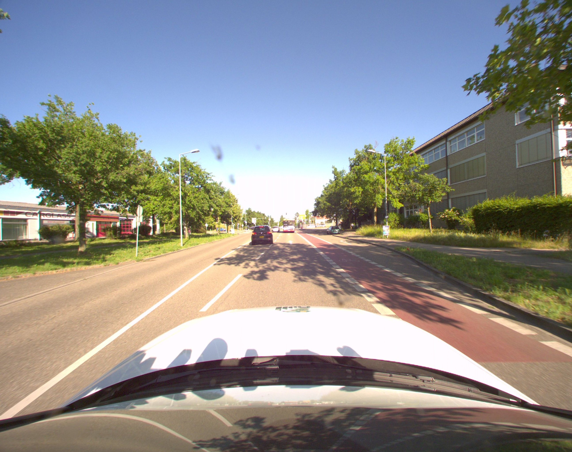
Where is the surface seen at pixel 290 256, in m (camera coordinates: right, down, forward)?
(0.03, 1.60, 11.07)

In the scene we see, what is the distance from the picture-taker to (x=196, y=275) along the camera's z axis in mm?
7107

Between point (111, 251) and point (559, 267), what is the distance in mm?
22139

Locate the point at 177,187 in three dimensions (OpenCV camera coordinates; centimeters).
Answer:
(-1166, -378, 2224)

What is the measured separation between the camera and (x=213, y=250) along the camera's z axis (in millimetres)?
15644

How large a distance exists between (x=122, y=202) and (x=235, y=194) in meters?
25.8

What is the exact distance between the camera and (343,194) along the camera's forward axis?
1543 inches

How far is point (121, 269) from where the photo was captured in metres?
9.41

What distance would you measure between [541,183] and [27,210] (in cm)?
5255

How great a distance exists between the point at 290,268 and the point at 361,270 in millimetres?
2492

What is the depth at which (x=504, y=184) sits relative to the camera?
2009 cm

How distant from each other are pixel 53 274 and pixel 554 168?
102 feet

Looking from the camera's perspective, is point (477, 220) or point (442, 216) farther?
point (442, 216)

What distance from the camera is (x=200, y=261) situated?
33.5 ft

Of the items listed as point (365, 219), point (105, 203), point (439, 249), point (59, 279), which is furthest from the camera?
point (365, 219)

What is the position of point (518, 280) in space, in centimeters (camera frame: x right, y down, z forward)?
(544, 130, 508)

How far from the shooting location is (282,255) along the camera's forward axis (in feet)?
37.0

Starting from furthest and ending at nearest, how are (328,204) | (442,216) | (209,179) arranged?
(328,204)
(209,179)
(442,216)

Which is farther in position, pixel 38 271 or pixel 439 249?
pixel 439 249

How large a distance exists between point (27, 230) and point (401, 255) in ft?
133

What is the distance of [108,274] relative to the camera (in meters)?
8.29

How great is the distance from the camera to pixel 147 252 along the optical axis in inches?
552
